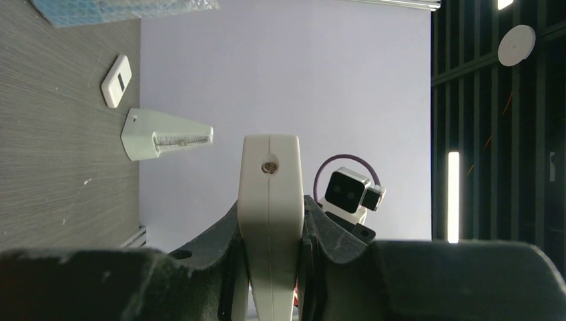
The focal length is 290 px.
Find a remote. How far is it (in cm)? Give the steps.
Pixel: (271, 201)
Edges: (239, 227), (302, 227)
Apparent size = 302 - 239 = 63 px
Actual size: about 2.0 cm
Depth = focal length * actual size / apparent size = 290 * 2.0 / 63 = 9.2 cm
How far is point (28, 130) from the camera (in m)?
0.35
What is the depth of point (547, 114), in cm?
181.9
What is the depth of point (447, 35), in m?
2.58
